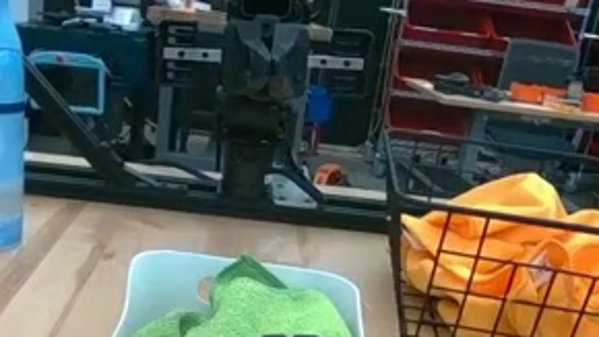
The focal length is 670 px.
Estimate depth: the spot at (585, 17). Close to 396.8 cm.
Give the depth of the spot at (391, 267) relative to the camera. Somewhere near 66.3 cm.
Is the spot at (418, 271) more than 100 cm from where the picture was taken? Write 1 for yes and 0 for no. 0
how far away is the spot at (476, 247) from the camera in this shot 49.2 cm.
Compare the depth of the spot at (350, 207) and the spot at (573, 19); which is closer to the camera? The spot at (350, 207) is nearer.
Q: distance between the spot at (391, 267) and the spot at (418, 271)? Somewhere around 13.9 cm.
